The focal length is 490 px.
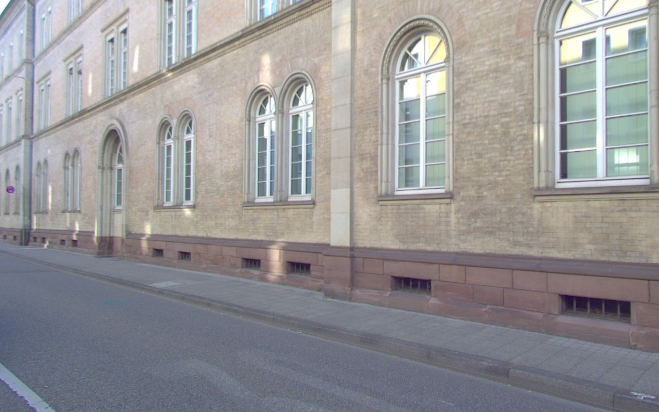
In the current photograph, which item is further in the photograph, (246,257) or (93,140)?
(93,140)

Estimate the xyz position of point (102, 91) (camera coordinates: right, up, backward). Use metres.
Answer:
(-8.98, 4.45, -20.55)

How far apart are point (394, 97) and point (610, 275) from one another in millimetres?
4478

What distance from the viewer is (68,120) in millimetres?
23541

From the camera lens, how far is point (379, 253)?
8350 millimetres

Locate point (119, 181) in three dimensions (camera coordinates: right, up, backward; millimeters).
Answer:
(-8374, 980, -20721)

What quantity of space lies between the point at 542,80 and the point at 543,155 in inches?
37.7

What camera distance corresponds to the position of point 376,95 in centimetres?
849

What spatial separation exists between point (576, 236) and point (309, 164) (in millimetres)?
6434

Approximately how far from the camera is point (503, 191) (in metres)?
6.60

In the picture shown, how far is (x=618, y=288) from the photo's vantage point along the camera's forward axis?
5.35 meters

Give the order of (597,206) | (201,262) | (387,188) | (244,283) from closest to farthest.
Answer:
(597,206) → (387,188) → (244,283) → (201,262)

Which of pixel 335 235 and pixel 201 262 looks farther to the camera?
pixel 201 262

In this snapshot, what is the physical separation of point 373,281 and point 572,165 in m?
3.64

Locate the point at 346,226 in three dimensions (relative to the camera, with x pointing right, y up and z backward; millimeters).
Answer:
(322, -355, -8852)

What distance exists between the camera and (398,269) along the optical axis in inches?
312

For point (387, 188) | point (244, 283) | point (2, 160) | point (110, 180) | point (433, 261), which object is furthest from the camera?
point (2, 160)

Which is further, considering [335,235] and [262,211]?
[262,211]

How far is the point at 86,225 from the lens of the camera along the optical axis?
21.6 m

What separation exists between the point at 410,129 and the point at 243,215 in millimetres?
5223

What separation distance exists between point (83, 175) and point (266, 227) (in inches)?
553

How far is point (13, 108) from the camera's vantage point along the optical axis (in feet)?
105

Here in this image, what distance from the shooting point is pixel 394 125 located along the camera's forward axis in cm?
837
